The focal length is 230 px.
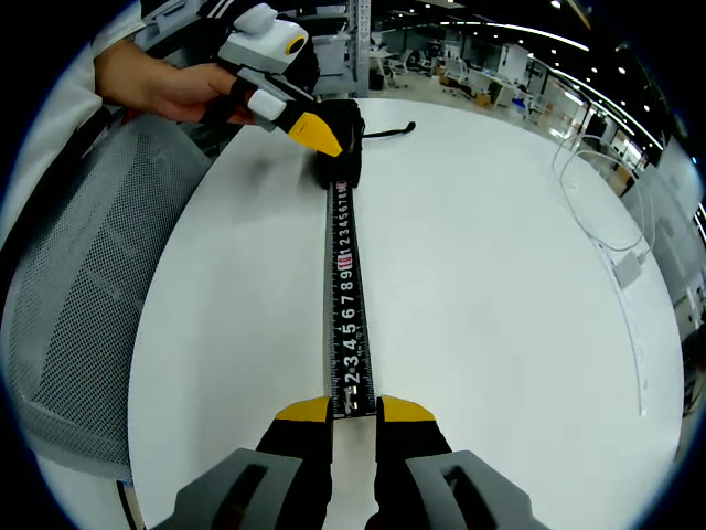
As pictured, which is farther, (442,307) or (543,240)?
(543,240)

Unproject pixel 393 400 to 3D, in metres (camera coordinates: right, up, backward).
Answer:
(0.017, -0.054, -0.096)

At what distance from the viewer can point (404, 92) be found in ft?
8.152

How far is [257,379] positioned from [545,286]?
0.864 feet

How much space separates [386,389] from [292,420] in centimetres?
7.5

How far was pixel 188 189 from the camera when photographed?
10.01 inches

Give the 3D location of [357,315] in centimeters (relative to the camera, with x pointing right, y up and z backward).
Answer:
(0.1, -2.0, -13.6)

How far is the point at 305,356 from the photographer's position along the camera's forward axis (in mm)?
147

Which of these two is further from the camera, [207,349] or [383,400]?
[207,349]

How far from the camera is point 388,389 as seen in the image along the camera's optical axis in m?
0.137

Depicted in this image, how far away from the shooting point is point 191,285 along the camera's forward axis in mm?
173

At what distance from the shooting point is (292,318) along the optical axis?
16.1 centimetres

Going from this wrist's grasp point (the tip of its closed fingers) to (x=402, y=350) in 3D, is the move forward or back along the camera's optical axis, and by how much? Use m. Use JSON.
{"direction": "forward", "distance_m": 0.025}

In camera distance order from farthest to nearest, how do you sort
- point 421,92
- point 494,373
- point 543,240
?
point 421,92 → point 543,240 → point 494,373

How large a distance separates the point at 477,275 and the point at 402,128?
288 mm

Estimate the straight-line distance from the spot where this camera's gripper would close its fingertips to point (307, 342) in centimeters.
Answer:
5.0

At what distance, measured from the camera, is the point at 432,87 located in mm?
2731

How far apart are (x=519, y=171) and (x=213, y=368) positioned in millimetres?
463

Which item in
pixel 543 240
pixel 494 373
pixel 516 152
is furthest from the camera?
pixel 516 152

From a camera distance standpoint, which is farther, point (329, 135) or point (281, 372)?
point (329, 135)

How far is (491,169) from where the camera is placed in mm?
272

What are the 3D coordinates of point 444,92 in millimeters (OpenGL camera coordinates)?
(1420, 3075, -2660)

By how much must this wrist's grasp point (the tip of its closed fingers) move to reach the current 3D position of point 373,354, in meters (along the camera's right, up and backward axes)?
(0.007, 0.013, -0.023)

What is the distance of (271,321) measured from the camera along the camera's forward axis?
0.522ft

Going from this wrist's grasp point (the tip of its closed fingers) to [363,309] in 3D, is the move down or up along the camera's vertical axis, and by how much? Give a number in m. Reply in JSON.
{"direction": "up", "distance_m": 0.045}

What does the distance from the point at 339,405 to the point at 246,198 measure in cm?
23.0

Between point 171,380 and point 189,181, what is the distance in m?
0.276
